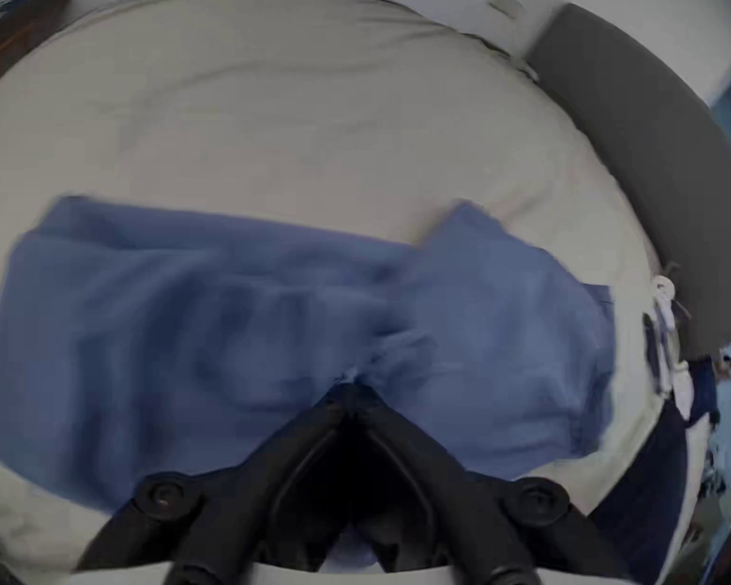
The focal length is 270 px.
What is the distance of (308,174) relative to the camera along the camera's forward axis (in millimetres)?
172

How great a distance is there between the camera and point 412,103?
0.251 meters

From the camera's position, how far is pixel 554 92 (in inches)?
29.37

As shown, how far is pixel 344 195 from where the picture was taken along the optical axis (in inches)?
6.93

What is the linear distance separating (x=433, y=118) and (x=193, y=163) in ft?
0.815

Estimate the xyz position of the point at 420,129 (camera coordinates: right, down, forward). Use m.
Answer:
(0.057, -0.163, 0.234)

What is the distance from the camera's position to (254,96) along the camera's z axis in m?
0.179

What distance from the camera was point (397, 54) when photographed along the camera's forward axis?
31.3 centimetres

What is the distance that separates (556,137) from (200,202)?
2.261ft

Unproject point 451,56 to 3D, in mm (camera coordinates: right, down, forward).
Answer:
(200, -521, 422)

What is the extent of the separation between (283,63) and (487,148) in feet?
0.838

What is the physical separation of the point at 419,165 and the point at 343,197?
3.35 inches

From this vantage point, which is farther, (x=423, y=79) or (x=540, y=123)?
(x=540, y=123)

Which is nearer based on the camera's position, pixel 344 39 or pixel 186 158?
pixel 186 158

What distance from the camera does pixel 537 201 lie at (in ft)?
0.894

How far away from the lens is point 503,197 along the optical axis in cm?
24.3

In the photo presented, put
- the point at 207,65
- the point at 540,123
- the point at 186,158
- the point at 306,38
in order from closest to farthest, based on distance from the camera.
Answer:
the point at 186,158 → the point at 207,65 → the point at 306,38 → the point at 540,123
